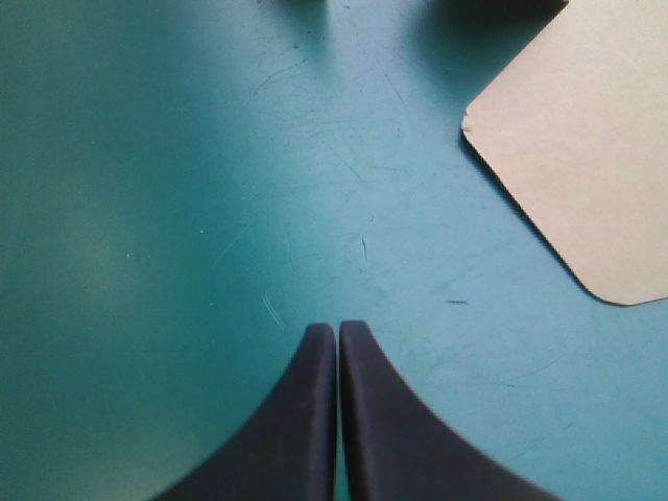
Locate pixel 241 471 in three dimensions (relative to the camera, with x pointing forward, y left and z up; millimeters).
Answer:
(64, 11, -30)

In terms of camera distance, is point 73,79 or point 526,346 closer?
point 526,346

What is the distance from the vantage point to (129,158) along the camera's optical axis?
28.6 centimetres

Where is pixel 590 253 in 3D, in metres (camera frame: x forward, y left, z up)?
(0.236, -0.118, -0.013)

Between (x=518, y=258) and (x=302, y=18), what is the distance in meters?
0.191

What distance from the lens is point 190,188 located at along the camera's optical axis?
0.898 ft

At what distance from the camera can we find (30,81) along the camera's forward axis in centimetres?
31.5

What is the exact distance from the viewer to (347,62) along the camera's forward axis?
29.8cm

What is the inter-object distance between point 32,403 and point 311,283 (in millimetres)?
135

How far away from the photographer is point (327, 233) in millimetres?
255

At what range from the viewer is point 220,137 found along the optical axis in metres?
0.285

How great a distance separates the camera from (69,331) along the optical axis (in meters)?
0.247

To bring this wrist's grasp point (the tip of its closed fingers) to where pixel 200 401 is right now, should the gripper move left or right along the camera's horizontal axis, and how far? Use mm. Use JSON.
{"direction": "left", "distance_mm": 58}

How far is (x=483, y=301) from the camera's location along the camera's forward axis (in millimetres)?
233

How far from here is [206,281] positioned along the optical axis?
0.822ft

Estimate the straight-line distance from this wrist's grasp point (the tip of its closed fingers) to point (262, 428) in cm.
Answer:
4.6

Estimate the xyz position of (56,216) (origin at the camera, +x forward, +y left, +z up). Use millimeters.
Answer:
(274, 144, 4)

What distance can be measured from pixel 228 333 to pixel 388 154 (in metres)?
0.121

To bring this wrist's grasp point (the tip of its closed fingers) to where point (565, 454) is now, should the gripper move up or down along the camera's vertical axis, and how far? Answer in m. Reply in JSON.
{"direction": "down", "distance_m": 0.059}

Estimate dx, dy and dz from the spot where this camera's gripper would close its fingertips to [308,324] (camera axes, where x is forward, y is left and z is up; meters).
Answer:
(0.116, 0.012, -0.014)

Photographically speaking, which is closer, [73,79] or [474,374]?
[474,374]

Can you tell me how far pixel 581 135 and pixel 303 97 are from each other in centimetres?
14.7

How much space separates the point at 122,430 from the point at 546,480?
175 millimetres

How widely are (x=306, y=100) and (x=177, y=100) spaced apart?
0.075 metres
